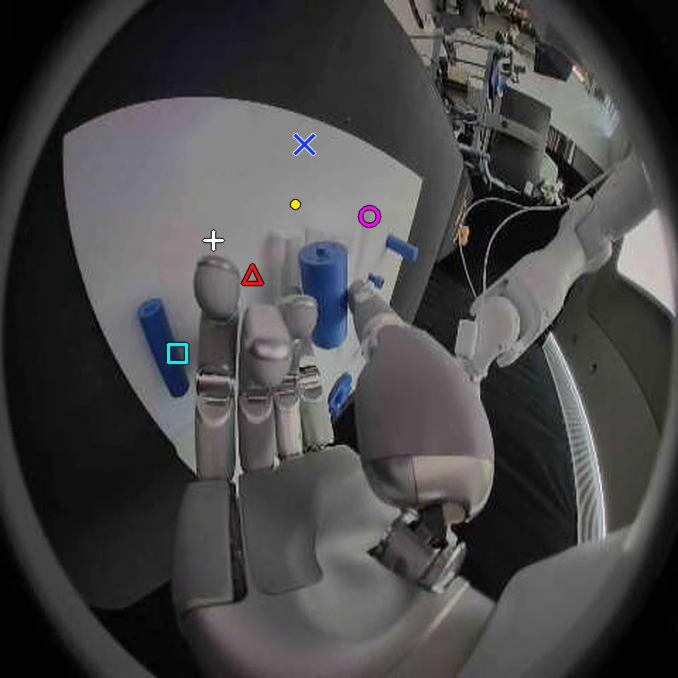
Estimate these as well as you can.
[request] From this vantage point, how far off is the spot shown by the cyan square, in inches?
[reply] 3.3 inches.
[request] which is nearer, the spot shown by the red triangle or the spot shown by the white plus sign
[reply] The spot shown by the white plus sign.
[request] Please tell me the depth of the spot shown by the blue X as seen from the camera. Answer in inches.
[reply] 3.9 inches.
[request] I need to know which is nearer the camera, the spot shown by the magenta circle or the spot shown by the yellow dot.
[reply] The spot shown by the yellow dot.
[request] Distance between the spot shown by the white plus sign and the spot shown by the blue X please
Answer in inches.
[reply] 3.0 inches.
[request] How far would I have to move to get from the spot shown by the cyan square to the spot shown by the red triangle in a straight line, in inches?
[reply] 2.5 inches.
